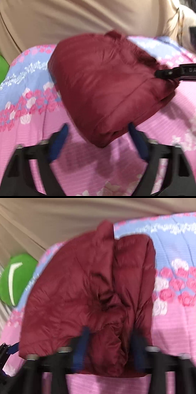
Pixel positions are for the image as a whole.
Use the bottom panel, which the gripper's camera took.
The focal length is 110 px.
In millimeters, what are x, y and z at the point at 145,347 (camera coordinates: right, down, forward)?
(38, 41, 75)

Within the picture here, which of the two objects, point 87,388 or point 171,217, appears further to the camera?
point 171,217

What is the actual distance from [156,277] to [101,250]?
117mm

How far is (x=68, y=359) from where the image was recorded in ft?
0.23

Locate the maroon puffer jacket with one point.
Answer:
[90, 291]

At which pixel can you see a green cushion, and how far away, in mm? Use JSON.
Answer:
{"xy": [16, 279], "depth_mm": 556}

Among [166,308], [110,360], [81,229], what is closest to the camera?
[110,360]

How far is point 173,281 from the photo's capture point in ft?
0.54

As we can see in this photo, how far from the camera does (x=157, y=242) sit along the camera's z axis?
228mm

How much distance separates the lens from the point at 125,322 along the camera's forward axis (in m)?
0.12

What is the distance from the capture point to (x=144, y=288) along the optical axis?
0.431ft

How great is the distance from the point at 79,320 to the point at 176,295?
0.15 m

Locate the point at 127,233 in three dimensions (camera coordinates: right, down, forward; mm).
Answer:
(90, -204, 307)

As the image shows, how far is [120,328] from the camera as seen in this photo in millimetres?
112

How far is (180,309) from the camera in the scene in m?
0.13

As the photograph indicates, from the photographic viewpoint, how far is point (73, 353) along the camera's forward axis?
0.247 ft

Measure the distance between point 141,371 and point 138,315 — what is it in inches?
2.85

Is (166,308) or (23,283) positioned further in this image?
(23,283)

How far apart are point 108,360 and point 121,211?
46.3 centimetres
